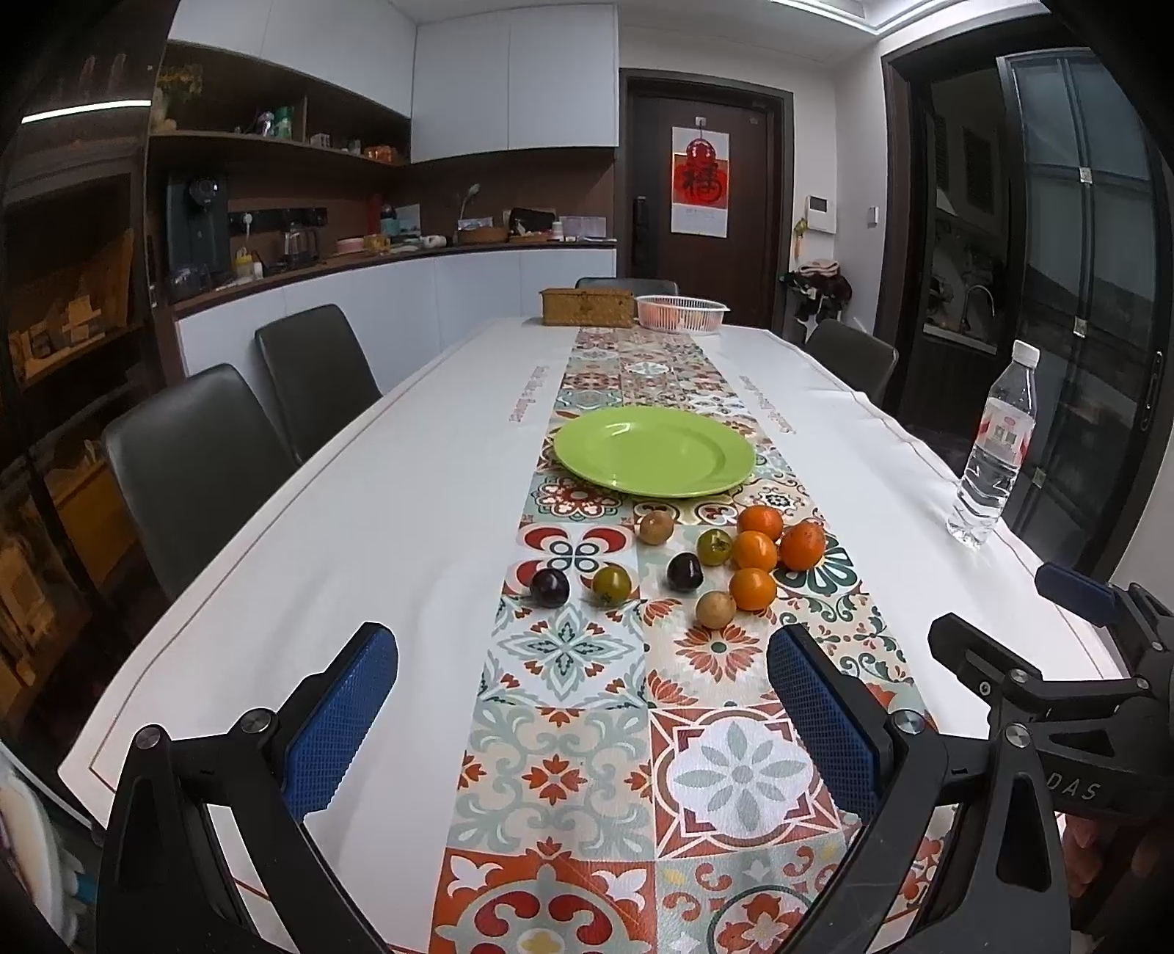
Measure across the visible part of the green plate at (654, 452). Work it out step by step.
Physical span ≈ 21.8 cm
Edge pixels: (553, 443), (755, 461)
Span in pixels = √((755 − 553)² + (461 − 443)²) = 203 px
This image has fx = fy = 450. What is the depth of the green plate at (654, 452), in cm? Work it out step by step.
Depth = focal length × physical span ÷ span in pixels = 450 × 21.8 ÷ 203 = 48.3 cm
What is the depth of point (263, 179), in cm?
105.0
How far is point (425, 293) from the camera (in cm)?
183.8
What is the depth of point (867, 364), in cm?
78.2
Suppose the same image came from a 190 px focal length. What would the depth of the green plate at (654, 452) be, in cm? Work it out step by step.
Depth = focal length × physical span ÷ span in pixels = 190 × 21.8 ÷ 203 = 20.4 cm
